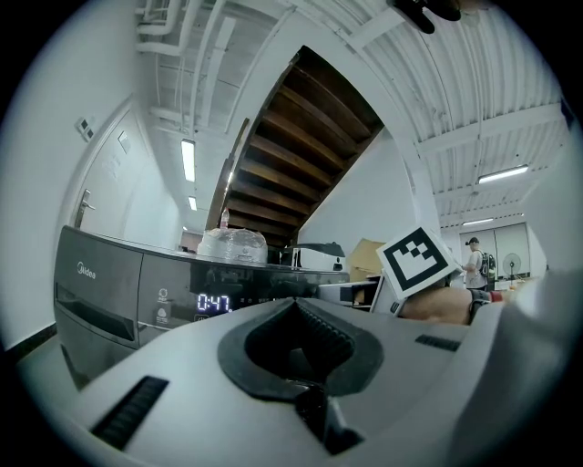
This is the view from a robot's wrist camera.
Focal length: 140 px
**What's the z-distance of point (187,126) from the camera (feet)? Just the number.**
4.1

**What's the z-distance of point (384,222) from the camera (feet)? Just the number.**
4.2

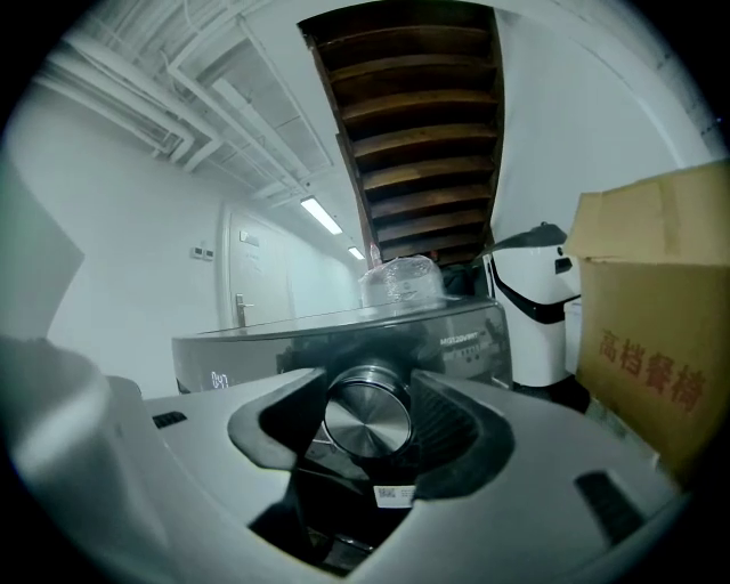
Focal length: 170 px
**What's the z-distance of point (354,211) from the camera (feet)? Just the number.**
9.7

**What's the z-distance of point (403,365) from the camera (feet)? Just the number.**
0.3

